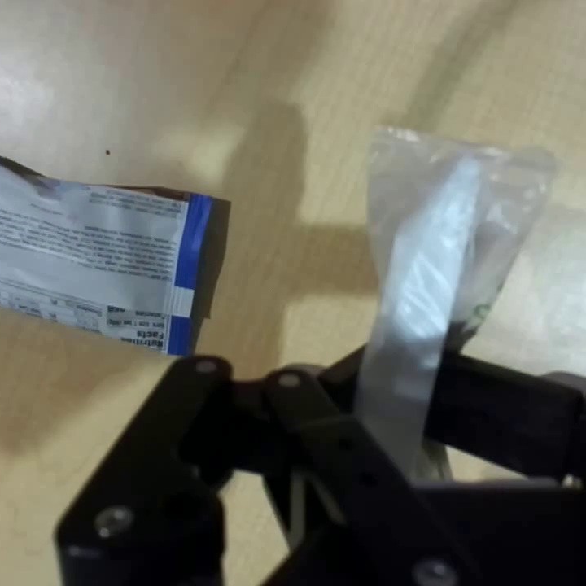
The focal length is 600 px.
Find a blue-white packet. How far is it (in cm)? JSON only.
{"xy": [76, 253], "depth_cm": 24.8}
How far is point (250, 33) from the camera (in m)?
0.247
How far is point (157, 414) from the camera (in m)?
0.111
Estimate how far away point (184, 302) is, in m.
0.257
